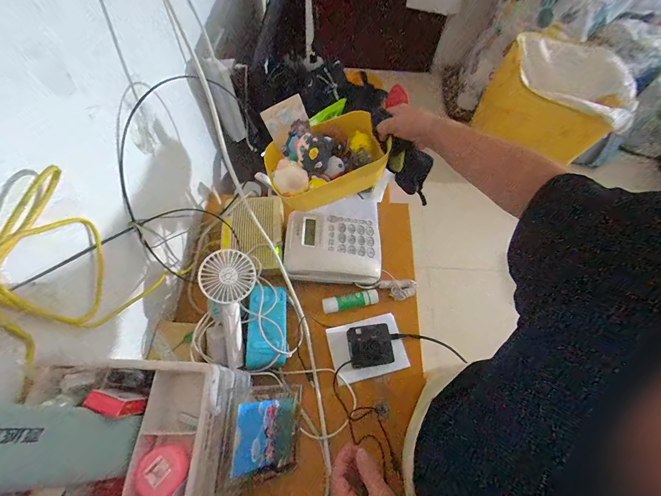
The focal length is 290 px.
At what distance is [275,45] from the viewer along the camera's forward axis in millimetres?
1063

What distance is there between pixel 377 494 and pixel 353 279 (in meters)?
0.345

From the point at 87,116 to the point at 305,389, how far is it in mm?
525

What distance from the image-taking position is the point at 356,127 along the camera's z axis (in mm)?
543

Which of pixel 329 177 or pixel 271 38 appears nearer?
pixel 329 177

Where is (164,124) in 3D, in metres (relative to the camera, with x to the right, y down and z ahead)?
(-0.301, -0.224, 0.533)

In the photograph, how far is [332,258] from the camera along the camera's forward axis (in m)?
0.610

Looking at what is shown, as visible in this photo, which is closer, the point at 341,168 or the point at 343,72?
the point at 341,168

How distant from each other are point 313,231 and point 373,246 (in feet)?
0.446

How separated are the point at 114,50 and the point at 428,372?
71.8 centimetres

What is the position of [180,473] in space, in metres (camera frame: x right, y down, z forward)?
(-0.157, 0.237, 0.309)

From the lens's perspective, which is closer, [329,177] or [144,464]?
[144,464]

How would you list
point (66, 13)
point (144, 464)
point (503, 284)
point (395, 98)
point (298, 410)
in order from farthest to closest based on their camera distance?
1. point (395, 98)
2. point (298, 410)
3. point (503, 284)
4. point (66, 13)
5. point (144, 464)

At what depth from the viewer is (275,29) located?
3.399ft

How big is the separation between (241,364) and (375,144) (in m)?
0.460

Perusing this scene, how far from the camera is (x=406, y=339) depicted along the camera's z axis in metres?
0.586

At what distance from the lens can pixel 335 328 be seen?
23.02 inches

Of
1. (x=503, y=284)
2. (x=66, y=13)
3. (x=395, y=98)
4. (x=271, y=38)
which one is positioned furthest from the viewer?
(x=395, y=98)

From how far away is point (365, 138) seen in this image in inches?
21.65

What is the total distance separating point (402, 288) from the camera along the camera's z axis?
0.616m

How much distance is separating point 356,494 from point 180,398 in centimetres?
23.5

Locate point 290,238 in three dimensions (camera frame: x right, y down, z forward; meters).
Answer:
(-0.085, -0.021, 0.623)

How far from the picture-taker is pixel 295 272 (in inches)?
23.51
